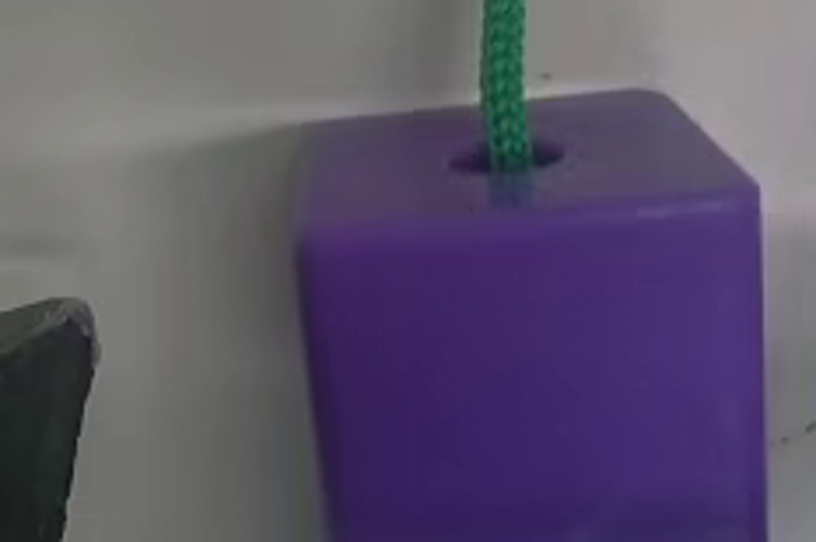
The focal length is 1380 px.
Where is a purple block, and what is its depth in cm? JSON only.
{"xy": [534, 351], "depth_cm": 8.7}
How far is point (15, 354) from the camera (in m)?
0.087
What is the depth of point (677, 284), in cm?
8.7
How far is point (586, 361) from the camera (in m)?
0.088
